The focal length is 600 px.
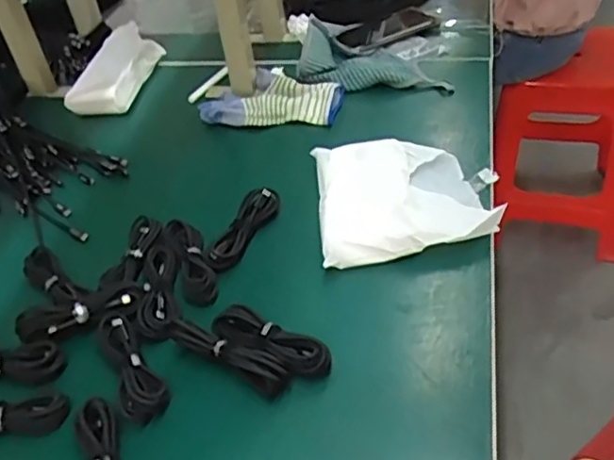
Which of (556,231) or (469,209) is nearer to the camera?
(469,209)

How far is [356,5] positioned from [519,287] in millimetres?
874

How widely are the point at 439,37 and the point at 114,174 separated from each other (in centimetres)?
52.0

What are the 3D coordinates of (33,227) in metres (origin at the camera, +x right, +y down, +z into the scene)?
(-0.310, -0.003, 0.685)

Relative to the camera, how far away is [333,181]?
64.3 centimetres

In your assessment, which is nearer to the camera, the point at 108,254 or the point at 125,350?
the point at 125,350

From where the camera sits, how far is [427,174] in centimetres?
65.1

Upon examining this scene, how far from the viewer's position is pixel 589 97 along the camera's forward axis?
1.35 meters

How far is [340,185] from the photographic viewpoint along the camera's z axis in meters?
0.64

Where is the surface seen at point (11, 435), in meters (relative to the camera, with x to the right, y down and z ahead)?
(-0.237, 0.165, 0.486)

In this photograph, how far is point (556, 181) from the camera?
1931 mm

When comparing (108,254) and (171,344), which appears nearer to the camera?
(171,344)

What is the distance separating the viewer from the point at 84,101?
84.2cm

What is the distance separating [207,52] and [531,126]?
3.793 ft

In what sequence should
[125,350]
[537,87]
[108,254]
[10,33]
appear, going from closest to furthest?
[125,350]
[108,254]
[10,33]
[537,87]

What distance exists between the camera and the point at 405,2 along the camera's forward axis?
1.00 metres

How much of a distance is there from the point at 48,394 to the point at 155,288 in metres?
0.13

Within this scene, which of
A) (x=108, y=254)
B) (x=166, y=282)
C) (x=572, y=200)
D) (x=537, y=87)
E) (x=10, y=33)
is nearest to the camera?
(x=166, y=282)

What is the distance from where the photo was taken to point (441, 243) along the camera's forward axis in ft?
1.86

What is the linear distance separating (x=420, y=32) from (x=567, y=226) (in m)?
0.83

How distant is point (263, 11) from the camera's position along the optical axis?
0.95m

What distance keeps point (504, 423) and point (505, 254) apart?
0.47m

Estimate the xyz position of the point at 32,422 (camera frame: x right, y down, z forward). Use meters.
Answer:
(-0.221, 0.155, 0.487)
